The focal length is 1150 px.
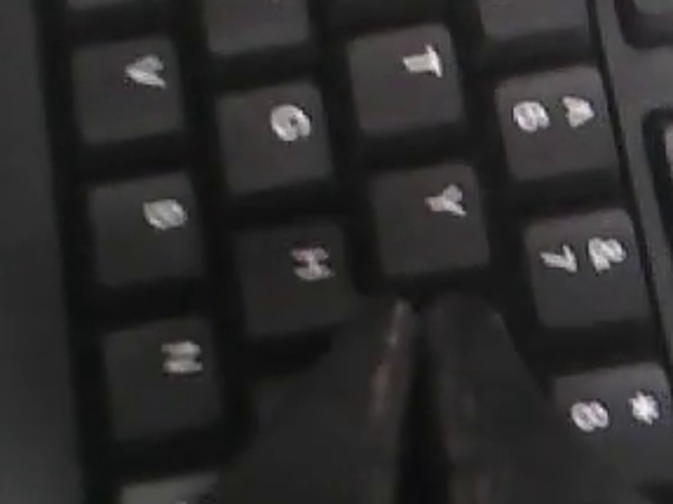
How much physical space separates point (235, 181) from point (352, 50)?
24 millimetres

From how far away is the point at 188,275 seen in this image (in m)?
0.157

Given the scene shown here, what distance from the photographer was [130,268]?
0.518 ft

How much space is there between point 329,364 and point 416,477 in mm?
13

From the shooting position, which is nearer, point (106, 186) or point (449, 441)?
point (449, 441)

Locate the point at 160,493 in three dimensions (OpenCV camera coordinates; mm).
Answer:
(-22, 30, 154)

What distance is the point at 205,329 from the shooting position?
155mm

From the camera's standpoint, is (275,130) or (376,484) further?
(275,130)

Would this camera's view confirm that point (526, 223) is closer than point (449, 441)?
No

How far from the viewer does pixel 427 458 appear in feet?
0.336

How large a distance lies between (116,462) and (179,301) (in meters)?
0.022

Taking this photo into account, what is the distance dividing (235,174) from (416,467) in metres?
0.064

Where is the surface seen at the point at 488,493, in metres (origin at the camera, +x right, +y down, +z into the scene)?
(0.010, 0.016, 0.079)

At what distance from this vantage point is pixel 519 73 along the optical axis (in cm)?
15.3

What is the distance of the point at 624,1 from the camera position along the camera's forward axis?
15.2 centimetres

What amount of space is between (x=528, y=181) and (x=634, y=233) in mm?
15

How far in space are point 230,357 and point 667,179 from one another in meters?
0.062

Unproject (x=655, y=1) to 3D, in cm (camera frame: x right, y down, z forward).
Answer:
(4.3, -3.3, 15.1)

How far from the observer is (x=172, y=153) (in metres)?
0.159

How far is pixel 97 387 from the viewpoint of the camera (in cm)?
15.8

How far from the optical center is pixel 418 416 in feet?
0.335
